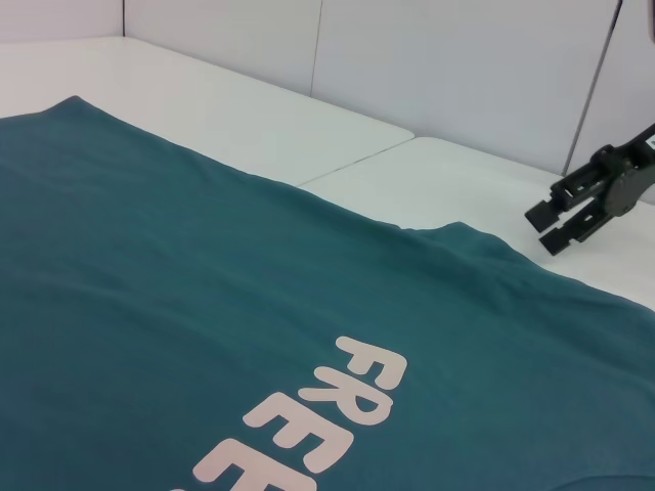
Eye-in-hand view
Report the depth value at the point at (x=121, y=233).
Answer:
0.48 metres
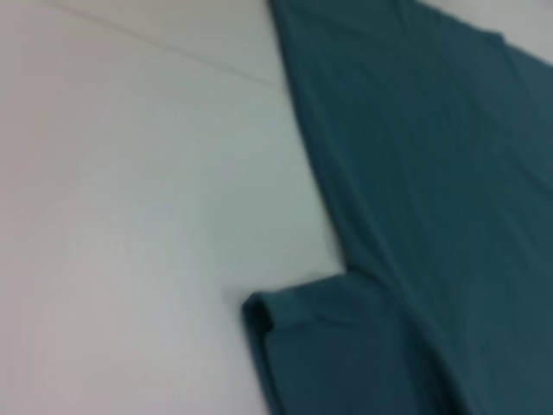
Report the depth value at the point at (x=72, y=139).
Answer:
0.26 metres
